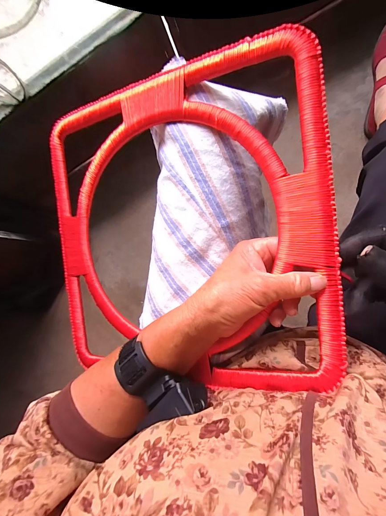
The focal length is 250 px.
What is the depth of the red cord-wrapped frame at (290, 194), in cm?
27.7
